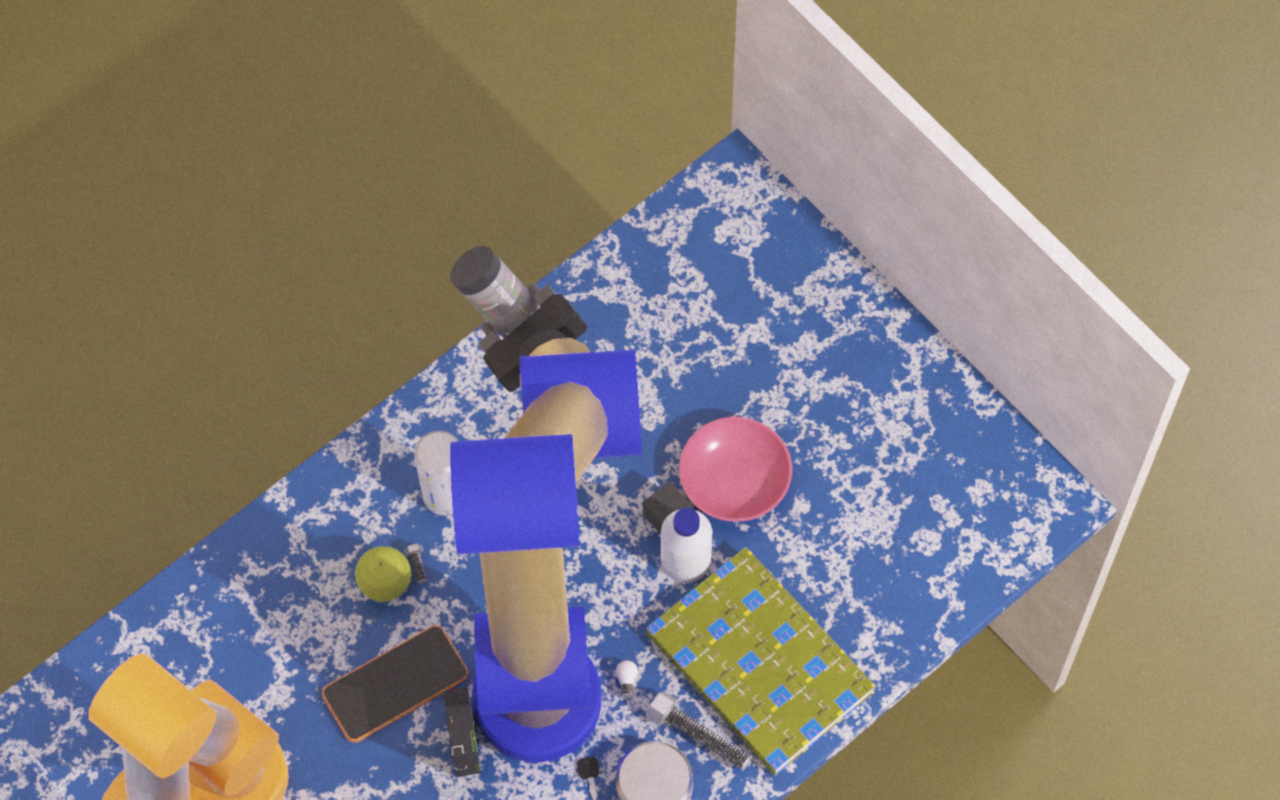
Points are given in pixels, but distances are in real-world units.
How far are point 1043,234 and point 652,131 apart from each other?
1.325 m

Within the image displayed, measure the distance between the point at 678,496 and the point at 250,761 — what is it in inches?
23.11

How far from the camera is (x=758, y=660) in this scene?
334.7 cm

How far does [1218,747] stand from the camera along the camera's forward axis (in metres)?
4.014

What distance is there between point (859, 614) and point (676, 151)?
46.33 inches

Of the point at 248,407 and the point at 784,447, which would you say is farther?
the point at 248,407

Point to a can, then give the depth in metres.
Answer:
(435, 471), 3.323 metres

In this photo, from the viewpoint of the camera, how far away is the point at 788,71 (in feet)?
11.146

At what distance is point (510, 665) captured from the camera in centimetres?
314.8

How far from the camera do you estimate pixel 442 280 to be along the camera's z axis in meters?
4.299

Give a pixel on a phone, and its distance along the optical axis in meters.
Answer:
[395,683], 3.355 meters

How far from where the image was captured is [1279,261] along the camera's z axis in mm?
4303

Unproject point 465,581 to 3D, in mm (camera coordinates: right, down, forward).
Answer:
(-199, 207, 3412)

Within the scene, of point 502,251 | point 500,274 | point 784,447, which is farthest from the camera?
point 502,251

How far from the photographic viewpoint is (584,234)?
4327 mm

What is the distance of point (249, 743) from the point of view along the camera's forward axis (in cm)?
313.3

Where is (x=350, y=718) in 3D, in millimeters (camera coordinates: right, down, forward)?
(-324, 356, 3339)

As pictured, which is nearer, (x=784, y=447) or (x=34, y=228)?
(x=784, y=447)

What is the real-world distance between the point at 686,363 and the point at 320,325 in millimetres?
913
